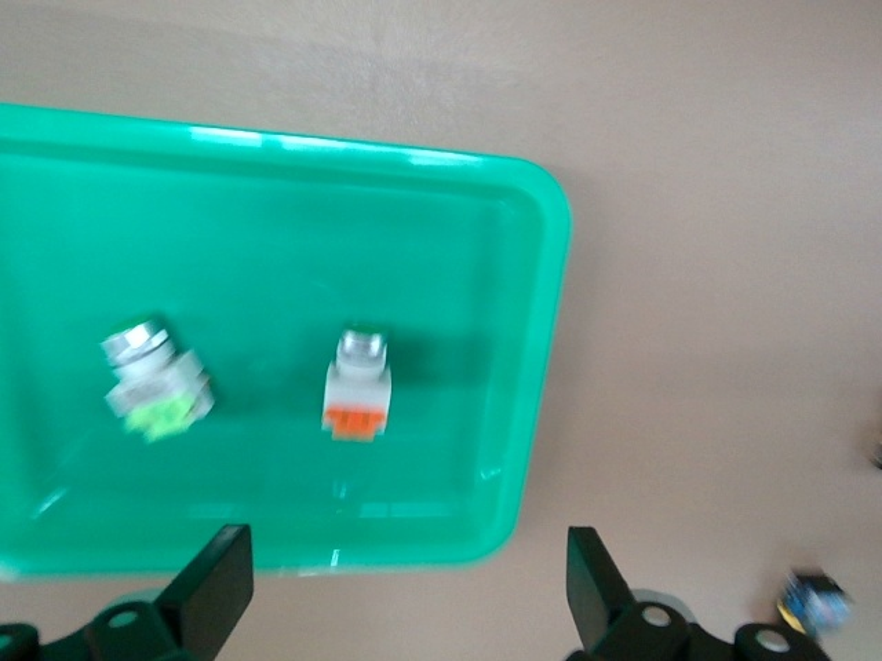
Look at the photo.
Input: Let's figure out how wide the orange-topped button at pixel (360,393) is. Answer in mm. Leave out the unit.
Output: 37
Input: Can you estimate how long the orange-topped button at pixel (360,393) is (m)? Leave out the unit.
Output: 0.064
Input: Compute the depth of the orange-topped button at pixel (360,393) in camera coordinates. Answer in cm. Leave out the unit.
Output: 29.7
